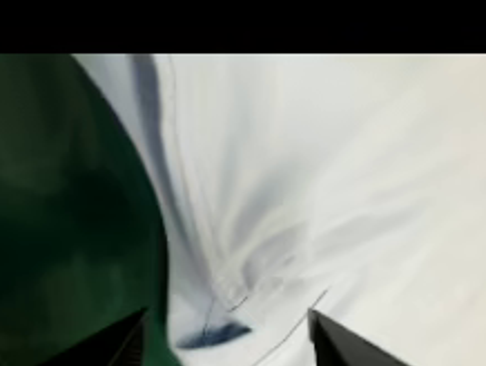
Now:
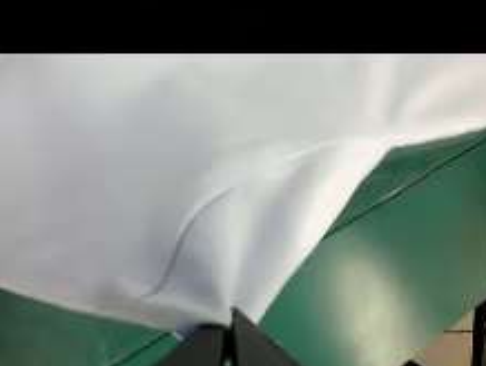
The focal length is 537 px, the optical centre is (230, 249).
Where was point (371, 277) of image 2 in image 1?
out of view
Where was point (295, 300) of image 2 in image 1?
out of view
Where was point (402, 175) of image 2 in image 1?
out of view
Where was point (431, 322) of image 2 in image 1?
out of view
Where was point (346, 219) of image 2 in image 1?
out of view
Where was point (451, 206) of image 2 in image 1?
out of view
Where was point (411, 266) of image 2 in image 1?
out of view
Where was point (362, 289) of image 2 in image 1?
out of view
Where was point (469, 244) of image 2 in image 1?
out of view
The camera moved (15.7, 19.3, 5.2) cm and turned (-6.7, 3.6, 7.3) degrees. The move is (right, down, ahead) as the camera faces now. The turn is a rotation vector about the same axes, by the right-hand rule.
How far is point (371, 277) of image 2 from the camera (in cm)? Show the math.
In image 1: out of view, so can't triangulate
Depth by eye ≈ 45.9 cm
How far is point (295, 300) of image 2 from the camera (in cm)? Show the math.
In image 1: out of view, so can't triangulate
Depth by eye ≈ 41.6 cm
